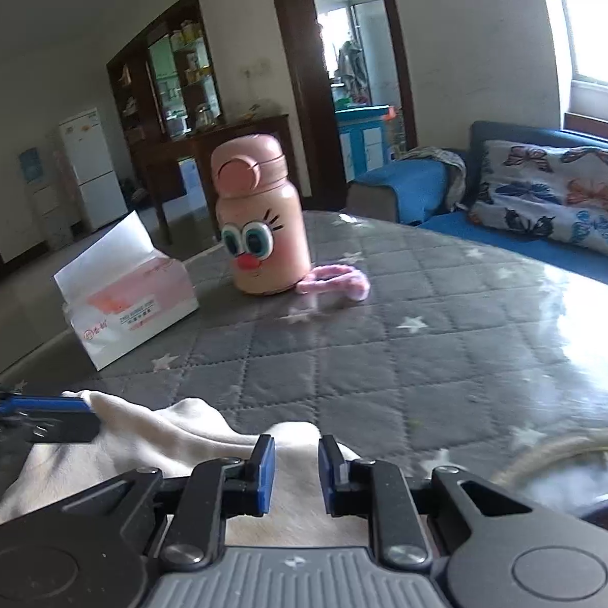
<question>If this image were displayed normally, would the tissue box located at column 123, row 290 show up on the left or right half?
[A] right [B] left</question>
<answer>B</answer>
<question>Within the frame, could more equal-width items be lined up side by side to the left of the tissue box located at column 123, row 290 than to its right?
[A] yes [B] no</question>
<answer>B</answer>
